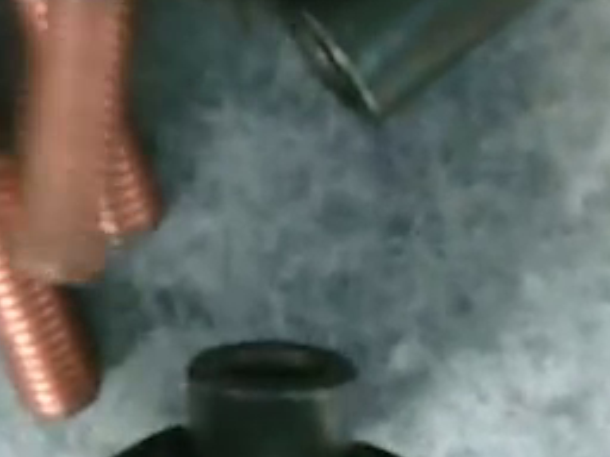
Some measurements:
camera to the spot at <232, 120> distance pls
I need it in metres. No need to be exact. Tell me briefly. Measured from the camera, the spot at <232, 120> is 0.12 metres away.
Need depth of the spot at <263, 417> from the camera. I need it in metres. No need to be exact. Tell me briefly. The spot at <263, 417> lies at roughly 0.11 metres from the camera.
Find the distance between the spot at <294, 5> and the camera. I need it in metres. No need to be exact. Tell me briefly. The camera sees the spot at <294, 5> at a depth of 0.11 metres.
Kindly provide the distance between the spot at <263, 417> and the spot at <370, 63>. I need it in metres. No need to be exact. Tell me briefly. From the spot at <263, 417> to the spot at <370, 63> it is 0.04 metres.
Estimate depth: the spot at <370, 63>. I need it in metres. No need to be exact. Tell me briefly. From the lens, the spot at <370, 63> is about 0.11 metres away.
